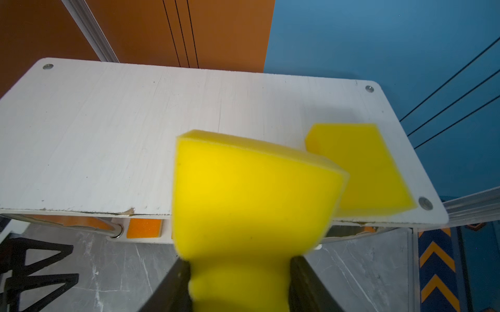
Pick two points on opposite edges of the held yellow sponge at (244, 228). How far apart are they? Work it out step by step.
True size ≈ 6.6 cm
Edge pixels: (172, 217), (320, 240)
Size in the image = √((320 - 172)² + (240 - 217)²) = 150 px
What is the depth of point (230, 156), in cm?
6.8
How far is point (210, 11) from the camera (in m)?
0.384
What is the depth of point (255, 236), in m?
0.076
